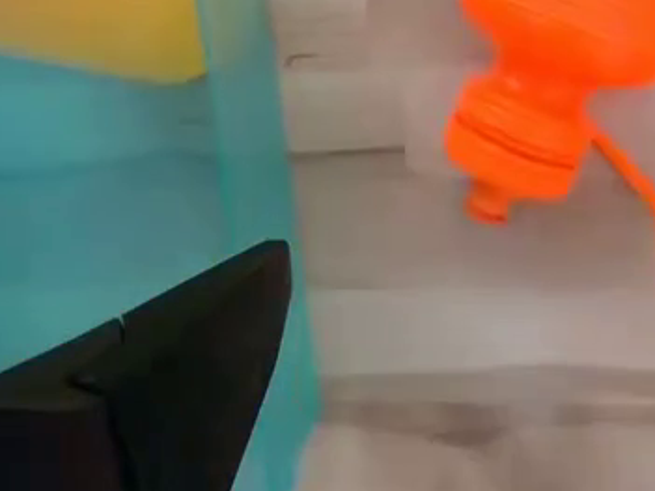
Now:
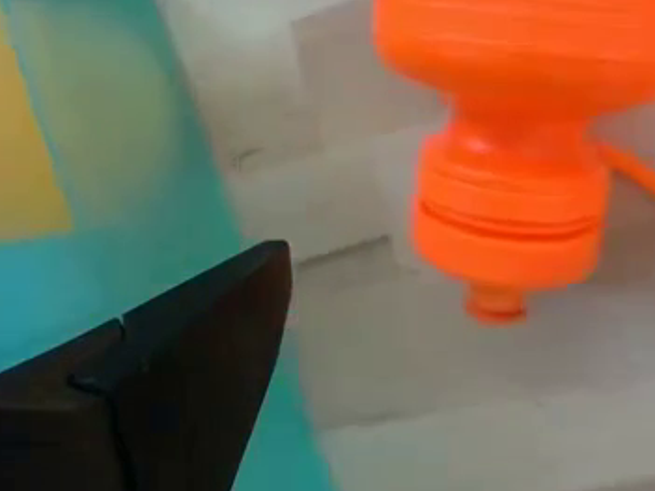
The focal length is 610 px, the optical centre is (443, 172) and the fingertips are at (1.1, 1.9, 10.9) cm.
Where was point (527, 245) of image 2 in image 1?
[531, 163]
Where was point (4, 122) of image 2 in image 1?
out of view
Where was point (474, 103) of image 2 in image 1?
[519, 53]
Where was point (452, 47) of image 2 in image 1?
[518, 10]
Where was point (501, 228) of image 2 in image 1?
[515, 146]
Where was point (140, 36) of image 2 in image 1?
out of view
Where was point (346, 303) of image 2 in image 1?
[357, 192]
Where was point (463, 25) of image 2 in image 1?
out of view
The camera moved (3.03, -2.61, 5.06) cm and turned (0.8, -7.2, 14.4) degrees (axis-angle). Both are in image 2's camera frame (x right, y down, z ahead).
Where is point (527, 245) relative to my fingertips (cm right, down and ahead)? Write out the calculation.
Match in image 1: (531, 163)
Lens distortion: small
Corrected for the turn = (531, 163) rotated by (-0.8, 7.2, -14.4) degrees = (606, 139)
Parallax in y = 139 - 245 = -106 px
Pixels from centre = 139 - 172 = -33 px
Depth = (focal length * move down - pixels from centre * move ahead) / parallax = (610 * (-2.61) - (-33) * 5.06) / (-106) = (-1592.1 - (-166.98)) / (-106) = -1425.12 / (-106) = 13.4 cm
Right of the camera = (x - centre x) * depth / focal length = (527 - 443) * 13.4 / 610 = 1.8 cm
Down from the camera = (y - centre y) * depth / focal length = (245 - 172) * 13.4 / 610 = 1.6 cm
From the fingertips = (right, down, depth) - fingertips = (1.8, 1.6, 13.4) - (1.1, 1.9, 10.9) = (0.7, -0.3, 2.5) cm
Is that point where the fingertips would close? no
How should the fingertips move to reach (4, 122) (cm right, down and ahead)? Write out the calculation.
Match in image 1: out of view, so can't triangulate
Estimated depth ~ 15.1 cm
Right of the camera = (x - centre x) * depth / focal length = (4 - 443) * 15.1 / 610 = -10.9 cm
Down from the camera = (y - centre y) * depth / focal length = (122 - 172) * 15.1 / 610 = -1.2 cm
From the fingertips = (right, down, depth) - fingertips = (-10.9, -1.2, 15.1) - (1.1, 1.9, 10.9) = (-12.0, -3.1, 4.2) cm
Is that point where the fingertips would close? no
